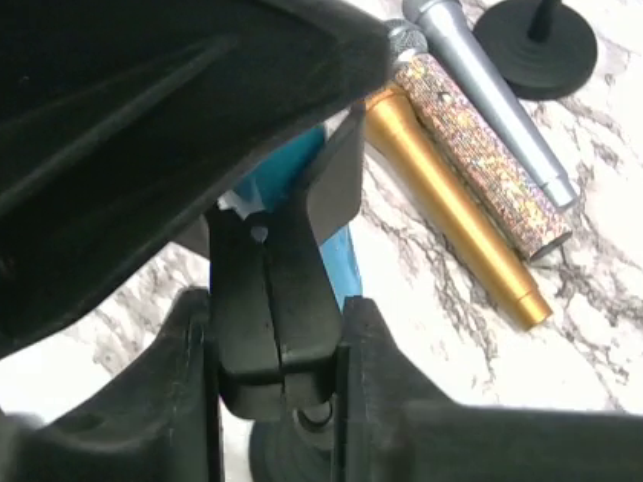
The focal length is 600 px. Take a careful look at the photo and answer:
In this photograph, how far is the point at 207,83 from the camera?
0.089m

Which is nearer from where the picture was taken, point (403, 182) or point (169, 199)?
point (169, 199)

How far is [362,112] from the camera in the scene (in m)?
0.150

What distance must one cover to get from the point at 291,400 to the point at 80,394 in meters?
0.360

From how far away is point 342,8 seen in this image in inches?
3.70

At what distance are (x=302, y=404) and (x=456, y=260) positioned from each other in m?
0.356

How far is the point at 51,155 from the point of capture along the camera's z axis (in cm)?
7.6

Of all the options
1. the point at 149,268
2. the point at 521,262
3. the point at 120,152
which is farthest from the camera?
the point at 149,268

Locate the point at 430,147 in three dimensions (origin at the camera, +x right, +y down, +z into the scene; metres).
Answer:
(0.083, -0.071, 0.457)

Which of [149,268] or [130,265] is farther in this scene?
[149,268]

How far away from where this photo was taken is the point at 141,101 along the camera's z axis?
0.081m

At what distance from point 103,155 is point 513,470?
75 mm

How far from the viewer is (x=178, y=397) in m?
0.083

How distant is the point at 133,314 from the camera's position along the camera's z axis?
447 millimetres

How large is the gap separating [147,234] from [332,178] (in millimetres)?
58

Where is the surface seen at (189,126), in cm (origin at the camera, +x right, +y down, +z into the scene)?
(-2.1, -1.8, 9.3)

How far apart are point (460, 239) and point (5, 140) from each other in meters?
0.388

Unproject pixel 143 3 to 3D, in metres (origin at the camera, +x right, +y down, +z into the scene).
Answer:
(-0.023, -0.030, 0.075)

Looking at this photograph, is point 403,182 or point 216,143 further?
point 403,182

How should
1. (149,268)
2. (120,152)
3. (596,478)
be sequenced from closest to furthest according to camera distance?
1. (596,478)
2. (120,152)
3. (149,268)

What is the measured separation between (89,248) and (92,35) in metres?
0.033

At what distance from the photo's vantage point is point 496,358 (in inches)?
16.68

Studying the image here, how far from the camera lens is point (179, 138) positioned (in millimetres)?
94
